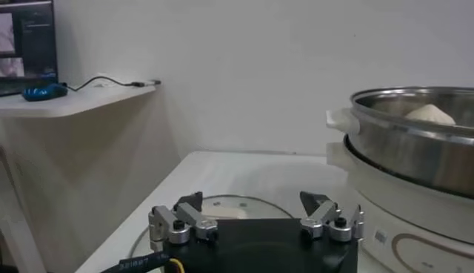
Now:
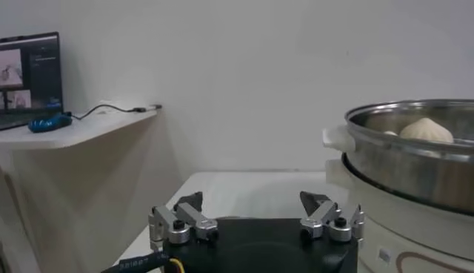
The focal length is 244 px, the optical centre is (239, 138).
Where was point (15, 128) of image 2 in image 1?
[8, 96]
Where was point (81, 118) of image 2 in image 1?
[76, 89]
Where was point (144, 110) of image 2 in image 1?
[143, 84]
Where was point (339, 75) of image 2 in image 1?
[344, 58]
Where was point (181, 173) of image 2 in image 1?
[178, 152]
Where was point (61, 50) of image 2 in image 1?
[56, 16]
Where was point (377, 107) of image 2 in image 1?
[383, 92]
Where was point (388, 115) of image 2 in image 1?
[392, 101]
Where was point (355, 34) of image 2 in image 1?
[364, 16]
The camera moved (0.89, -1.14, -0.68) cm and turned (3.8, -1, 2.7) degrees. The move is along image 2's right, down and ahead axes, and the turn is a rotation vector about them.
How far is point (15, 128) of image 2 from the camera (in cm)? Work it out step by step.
Match in image 1: (8, 96)
Lens distortion: small
Without the rotation = (8, 96) rotated by (-3.8, 1, -2.7) degrees = (16, 124)
Parallax in y = 124 − 128 = -4 px, too small to triangulate
Depth ≈ 62.2 cm
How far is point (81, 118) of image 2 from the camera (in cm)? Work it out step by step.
Match in image 1: (76, 89)
Lens distortion: small
Without the rotation = (76, 89) rotated by (-3.8, 1, -2.7) degrees = (82, 114)
Parallax in y = 114 − 118 = -4 px, too small to triangulate
Depth ≈ 70.2 cm
